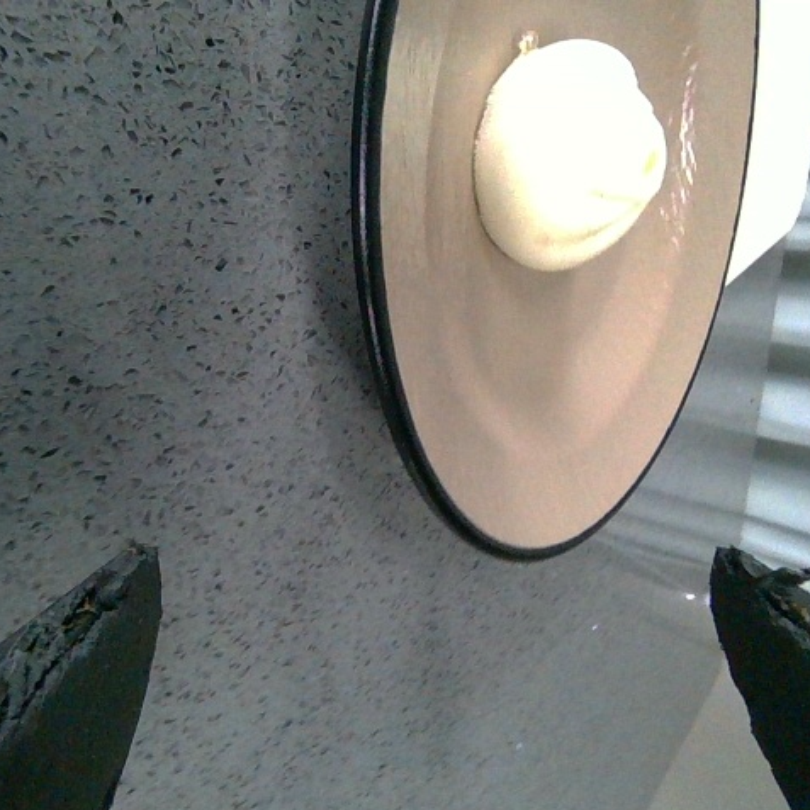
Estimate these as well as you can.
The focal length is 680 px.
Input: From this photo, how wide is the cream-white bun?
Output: About 4.9 cm
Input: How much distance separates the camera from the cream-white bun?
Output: About 16.0 cm
